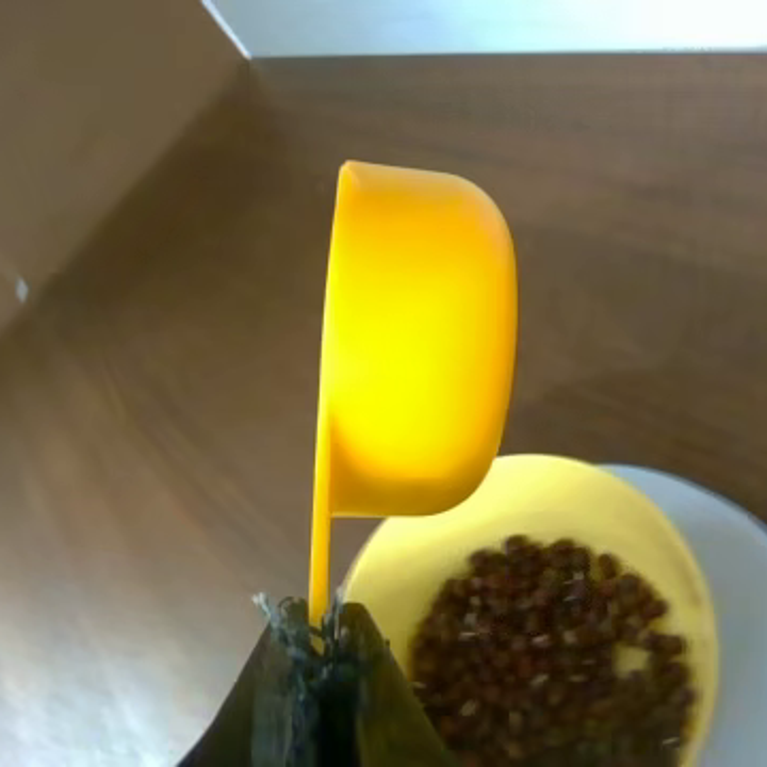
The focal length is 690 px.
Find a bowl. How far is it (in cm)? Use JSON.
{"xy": [548, 499], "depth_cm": 23.9}
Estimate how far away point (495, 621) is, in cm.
24.4
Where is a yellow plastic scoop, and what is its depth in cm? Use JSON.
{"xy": [420, 295], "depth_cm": 10.7}
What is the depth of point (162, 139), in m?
0.910
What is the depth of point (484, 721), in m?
0.226
